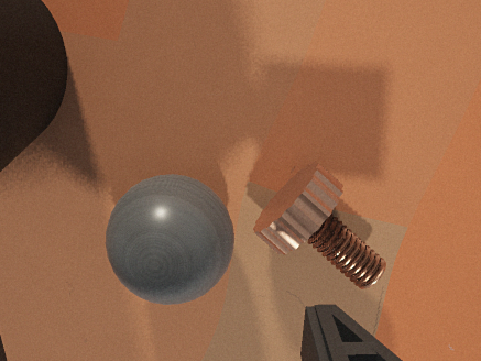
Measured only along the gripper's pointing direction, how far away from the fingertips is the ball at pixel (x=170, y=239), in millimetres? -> 34
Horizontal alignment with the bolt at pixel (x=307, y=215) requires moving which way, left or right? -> right
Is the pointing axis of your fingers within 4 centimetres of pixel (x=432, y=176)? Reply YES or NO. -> NO
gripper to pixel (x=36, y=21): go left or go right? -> left
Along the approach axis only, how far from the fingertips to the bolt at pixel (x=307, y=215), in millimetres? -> 38
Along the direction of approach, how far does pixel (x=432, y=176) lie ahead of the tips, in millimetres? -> 59
